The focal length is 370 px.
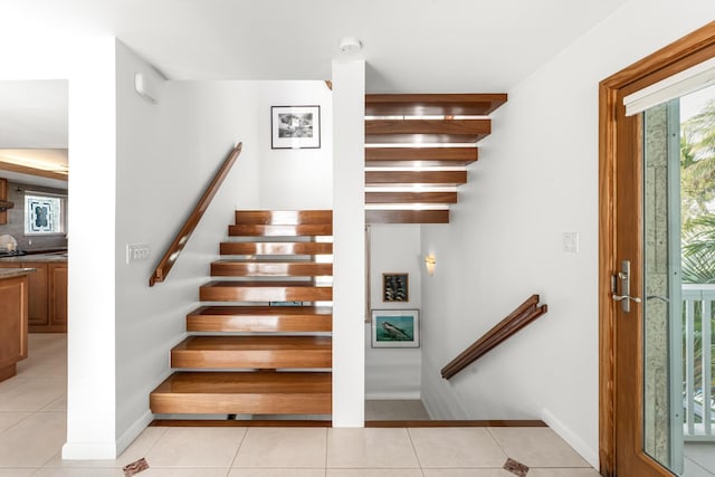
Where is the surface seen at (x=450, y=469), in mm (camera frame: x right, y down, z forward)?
(475, 1177, 1874)

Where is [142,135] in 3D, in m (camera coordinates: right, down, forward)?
(-1.32, -0.63, 2.26)

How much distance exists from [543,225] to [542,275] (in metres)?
0.33

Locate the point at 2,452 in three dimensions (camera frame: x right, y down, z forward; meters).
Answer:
(-1.95, 1.18, 2.02)

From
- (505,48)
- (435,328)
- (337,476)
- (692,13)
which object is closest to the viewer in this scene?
(692,13)

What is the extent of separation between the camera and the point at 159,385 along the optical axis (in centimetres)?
248

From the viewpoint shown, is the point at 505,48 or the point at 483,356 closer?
the point at 505,48

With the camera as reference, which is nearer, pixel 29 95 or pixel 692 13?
pixel 692 13

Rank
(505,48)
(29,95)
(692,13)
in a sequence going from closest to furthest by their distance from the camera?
(692,13) → (505,48) → (29,95)

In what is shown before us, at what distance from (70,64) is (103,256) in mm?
1080

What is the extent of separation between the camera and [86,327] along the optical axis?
2.01 metres

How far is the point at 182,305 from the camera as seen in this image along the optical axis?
9.45 feet

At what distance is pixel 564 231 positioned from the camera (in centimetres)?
217

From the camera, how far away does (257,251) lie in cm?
382

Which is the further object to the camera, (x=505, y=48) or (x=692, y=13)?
(x=505, y=48)

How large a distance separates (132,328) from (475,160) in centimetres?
299

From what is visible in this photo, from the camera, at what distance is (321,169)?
543 centimetres

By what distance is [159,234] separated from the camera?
248 cm

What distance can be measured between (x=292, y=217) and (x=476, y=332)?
7.66 ft

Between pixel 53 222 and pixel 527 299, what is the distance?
7.98m

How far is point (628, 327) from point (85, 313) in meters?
2.80

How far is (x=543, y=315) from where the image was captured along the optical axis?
2.38 m

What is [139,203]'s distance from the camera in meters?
2.23
